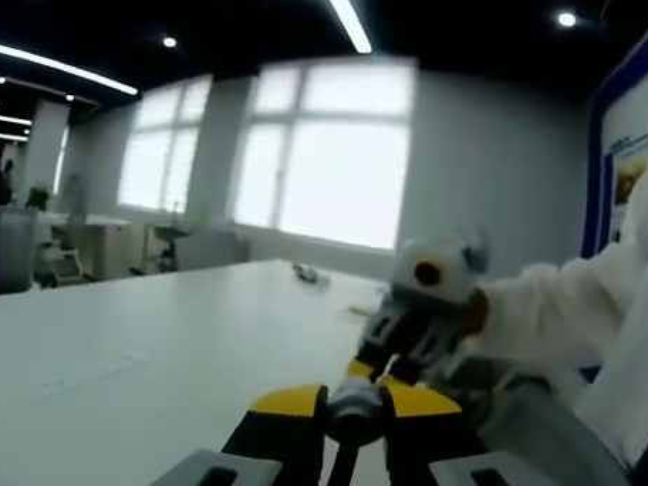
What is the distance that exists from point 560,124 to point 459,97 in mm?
937

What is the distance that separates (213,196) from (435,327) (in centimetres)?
306.5

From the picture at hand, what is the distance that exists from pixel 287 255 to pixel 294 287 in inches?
49.87

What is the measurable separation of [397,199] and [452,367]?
4.866 feet

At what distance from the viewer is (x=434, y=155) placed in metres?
2.246

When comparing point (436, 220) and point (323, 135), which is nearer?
point (436, 220)

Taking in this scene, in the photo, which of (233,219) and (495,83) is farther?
(233,219)

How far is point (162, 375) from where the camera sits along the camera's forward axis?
515mm

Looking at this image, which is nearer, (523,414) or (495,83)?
(523,414)

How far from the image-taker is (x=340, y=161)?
253.7cm

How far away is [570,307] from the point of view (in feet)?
0.833

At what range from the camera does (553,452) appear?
16.3 centimetres

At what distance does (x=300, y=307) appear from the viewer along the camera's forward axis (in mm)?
1164

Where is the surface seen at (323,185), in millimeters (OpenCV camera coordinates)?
(-10, -502, 2596)

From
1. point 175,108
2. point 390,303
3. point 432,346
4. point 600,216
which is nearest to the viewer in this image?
point 432,346

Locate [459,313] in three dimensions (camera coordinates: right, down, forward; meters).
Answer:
(0.120, 0.063, 0.244)

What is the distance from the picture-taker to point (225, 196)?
293.2 centimetres

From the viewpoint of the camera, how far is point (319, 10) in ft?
6.957

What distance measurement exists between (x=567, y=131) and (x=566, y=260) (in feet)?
3.654

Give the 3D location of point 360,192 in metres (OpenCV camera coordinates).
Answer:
(0.300, -0.423, 2.482)

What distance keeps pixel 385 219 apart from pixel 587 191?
1729mm

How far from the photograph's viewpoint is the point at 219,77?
9.783ft

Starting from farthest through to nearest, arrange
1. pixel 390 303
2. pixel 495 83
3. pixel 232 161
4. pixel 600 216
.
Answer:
pixel 232 161 → pixel 495 83 → pixel 600 216 → pixel 390 303
